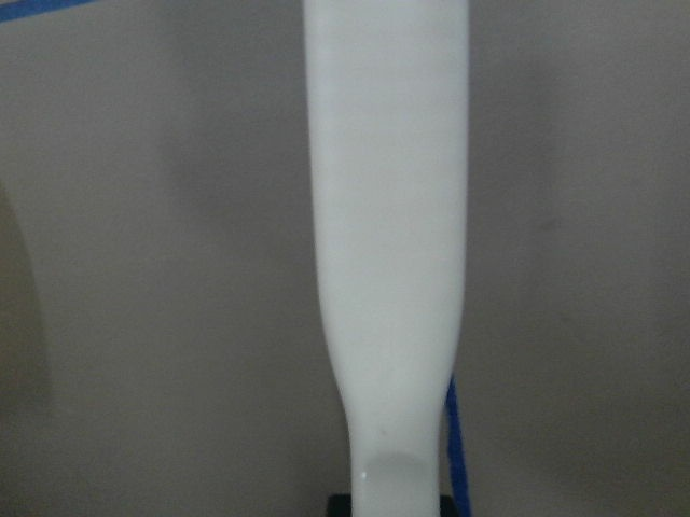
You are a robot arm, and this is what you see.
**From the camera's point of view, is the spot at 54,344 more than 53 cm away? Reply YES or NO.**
NO

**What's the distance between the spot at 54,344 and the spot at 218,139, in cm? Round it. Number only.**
18

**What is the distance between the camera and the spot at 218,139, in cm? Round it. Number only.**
30

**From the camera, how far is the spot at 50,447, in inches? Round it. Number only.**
13

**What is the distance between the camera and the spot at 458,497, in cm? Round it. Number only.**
32

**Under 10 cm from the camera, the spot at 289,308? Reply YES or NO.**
NO

